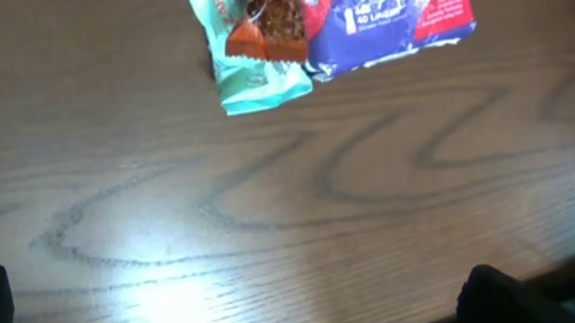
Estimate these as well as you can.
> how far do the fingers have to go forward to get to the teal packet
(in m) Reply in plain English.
Only counting the approach direction, the teal packet is forward of the fingertip plane by 0.225 m.
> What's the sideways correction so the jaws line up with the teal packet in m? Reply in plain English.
The off-center distance of the teal packet from the gripper centerline is 0.017 m to the right.
